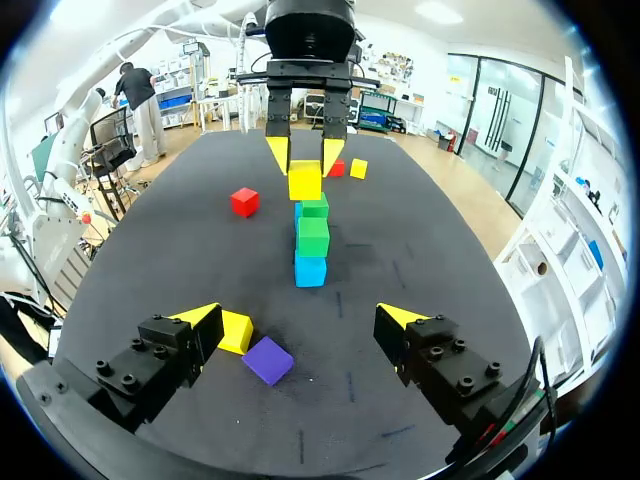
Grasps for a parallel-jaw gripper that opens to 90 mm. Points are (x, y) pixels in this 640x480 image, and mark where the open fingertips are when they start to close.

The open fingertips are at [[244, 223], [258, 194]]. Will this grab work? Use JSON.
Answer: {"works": true}

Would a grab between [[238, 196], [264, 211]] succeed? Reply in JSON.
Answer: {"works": true}

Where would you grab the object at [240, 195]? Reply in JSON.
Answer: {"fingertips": [[231, 218], [261, 197]]}

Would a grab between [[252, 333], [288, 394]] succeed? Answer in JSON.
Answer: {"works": false, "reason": "blocked"}

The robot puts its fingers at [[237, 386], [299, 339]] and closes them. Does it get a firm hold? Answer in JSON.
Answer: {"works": true}

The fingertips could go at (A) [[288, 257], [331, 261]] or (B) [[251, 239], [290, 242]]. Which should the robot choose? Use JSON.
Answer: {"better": "A", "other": "misses"}

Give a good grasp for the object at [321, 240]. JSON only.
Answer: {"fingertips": [[285, 254], [335, 254]]}

